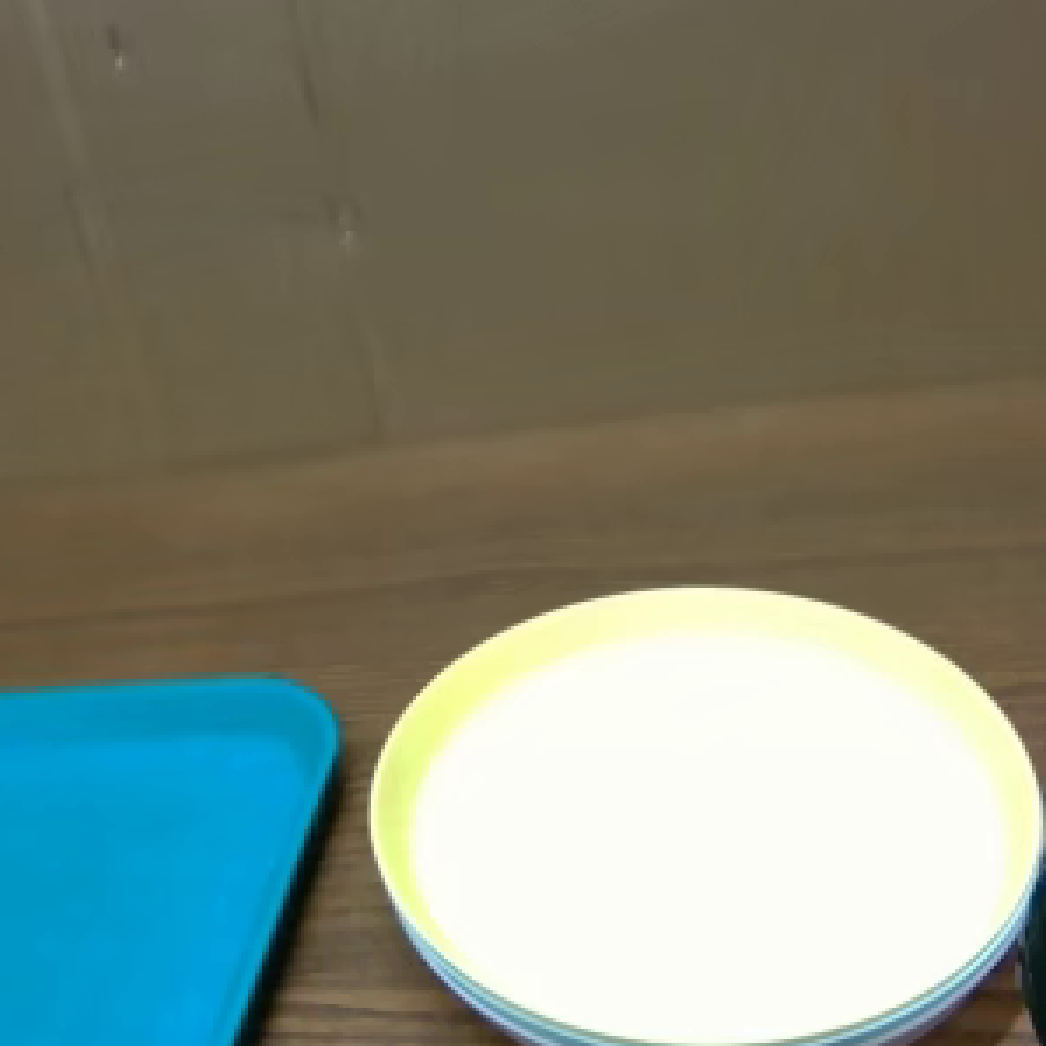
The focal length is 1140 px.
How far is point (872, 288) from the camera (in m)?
0.573
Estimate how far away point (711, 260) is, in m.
0.579
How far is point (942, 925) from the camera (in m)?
0.282
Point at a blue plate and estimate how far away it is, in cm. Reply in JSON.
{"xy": [110, 809], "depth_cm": 39.6}
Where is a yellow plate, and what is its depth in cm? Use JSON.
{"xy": [708, 827], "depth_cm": 32.8}
